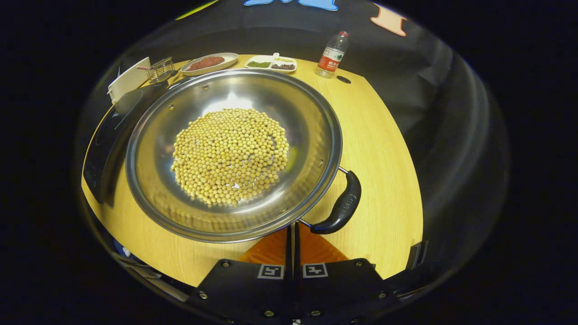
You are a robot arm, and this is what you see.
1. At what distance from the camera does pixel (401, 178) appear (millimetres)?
232 mm
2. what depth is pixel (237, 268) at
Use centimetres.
6 cm
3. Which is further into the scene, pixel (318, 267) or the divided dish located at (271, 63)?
the divided dish located at (271, 63)
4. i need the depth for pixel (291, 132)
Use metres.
0.20 m
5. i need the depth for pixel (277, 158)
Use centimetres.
19 cm
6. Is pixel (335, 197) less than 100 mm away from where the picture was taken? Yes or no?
no
